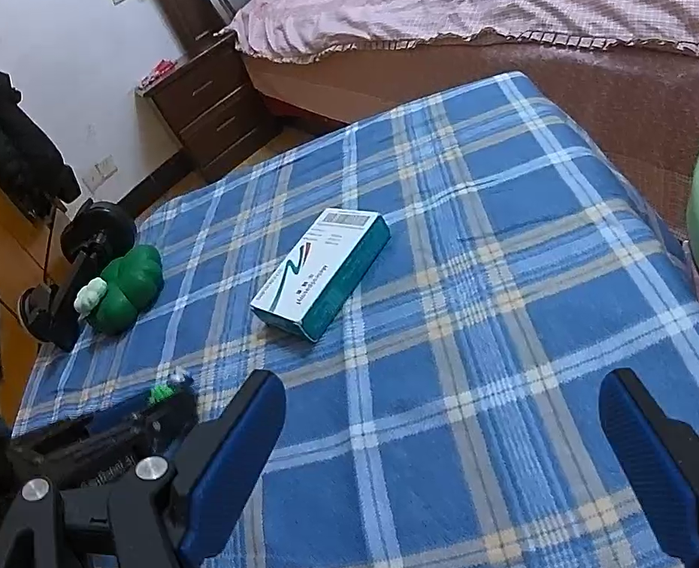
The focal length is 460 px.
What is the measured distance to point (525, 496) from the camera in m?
0.158

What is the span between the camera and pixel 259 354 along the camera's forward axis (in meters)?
0.280

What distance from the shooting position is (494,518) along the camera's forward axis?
0.518 feet

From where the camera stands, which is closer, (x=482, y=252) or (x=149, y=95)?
(x=482, y=252)

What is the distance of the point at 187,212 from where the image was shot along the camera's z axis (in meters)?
0.470

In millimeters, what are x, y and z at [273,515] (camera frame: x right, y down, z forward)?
(-41, 112, 203)

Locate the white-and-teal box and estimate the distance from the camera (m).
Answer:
(320, 283), 0.266 m

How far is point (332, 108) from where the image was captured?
55.15 inches

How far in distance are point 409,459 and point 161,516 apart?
0.140 metres

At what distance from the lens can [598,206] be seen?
0.758 ft

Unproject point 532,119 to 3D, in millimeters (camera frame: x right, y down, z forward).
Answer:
(137, -126, 316)

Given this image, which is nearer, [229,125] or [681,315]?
[681,315]

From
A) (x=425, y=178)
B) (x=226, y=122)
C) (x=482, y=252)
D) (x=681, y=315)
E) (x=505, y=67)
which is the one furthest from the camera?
(x=226, y=122)

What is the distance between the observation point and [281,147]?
186.4cm

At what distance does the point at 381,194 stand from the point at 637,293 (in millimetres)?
197

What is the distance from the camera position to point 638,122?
567mm

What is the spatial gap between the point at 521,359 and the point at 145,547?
17.7cm

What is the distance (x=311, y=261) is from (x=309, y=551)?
167 mm
